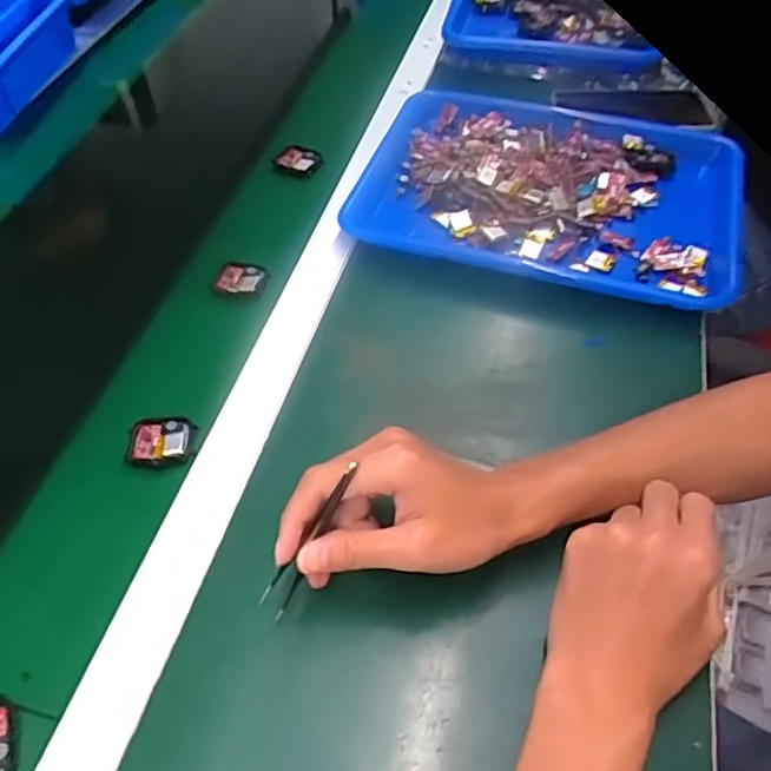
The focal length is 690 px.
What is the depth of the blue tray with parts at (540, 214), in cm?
64.1
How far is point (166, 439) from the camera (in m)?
0.486
